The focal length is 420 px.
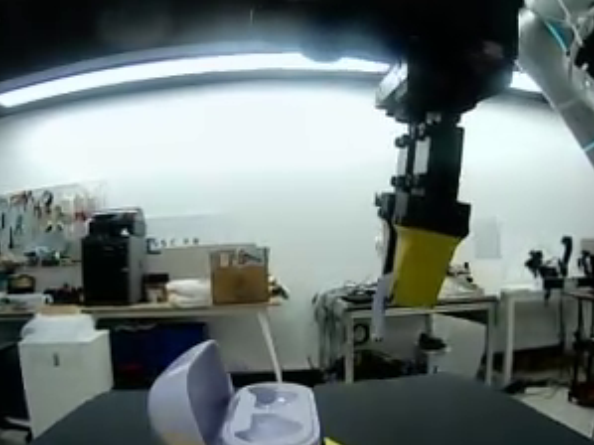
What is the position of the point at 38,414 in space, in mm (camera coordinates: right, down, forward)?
(-1423, 1003, 1802)

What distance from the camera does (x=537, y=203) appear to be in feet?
10.979

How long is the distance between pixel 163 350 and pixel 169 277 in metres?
0.583

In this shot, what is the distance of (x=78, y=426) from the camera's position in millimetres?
484

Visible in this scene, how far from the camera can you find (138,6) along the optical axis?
2.886 metres

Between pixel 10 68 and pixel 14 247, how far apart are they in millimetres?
1592

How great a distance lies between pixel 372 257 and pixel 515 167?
1.598 m

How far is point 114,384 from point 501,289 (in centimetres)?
269.2

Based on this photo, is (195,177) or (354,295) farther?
(195,177)

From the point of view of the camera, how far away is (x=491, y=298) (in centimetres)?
232.9

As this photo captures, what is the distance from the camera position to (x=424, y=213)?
0.155 meters

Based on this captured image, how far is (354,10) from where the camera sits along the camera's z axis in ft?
0.500

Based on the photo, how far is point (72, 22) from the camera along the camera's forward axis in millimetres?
2845

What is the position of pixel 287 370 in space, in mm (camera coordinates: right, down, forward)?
(-72, 1132, 3081)

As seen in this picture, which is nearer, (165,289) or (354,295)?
(354,295)

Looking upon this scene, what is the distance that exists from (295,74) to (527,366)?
323.0cm

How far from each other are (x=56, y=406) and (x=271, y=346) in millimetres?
1362

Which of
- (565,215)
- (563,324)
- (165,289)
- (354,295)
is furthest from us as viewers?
(565,215)

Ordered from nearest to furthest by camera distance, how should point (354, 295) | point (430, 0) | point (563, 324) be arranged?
1. point (430, 0)
2. point (354, 295)
3. point (563, 324)

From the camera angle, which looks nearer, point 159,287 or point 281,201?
point 159,287

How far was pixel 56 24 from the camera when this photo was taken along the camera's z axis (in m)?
2.817

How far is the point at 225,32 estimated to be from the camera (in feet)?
10.479

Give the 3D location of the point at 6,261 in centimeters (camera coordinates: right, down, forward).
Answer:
(-247.7, 24.3, 296.9)
